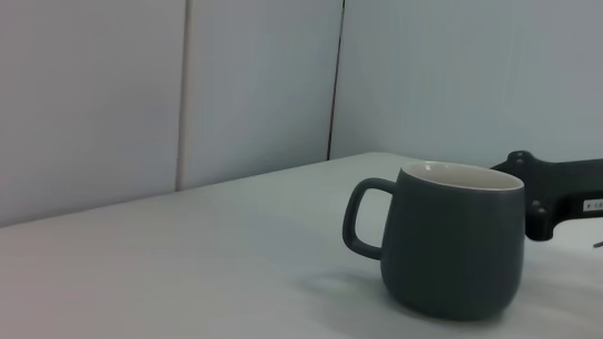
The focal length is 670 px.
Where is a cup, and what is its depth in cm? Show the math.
Location: (449, 255)
Edges: (342, 230), (522, 248)
Size in pixels = sqrt((522 - 342)^2 + (248 - 230)^2) = 181 px
Real size ≈ 12.4 cm
Depth = focal length * real size / size in pixels = 670 * 12.4 / 181 = 45.9 cm
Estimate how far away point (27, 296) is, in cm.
41.5
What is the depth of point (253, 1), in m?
0.727
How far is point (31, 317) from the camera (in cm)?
38.7
